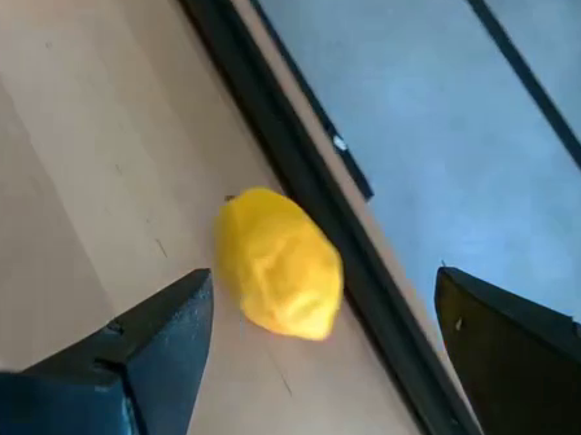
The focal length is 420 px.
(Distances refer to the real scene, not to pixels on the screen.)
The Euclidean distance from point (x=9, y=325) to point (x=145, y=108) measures 11.7 cm.
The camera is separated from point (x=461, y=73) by 137.9 cm.
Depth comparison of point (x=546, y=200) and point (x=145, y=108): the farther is point (x=546, y=200).
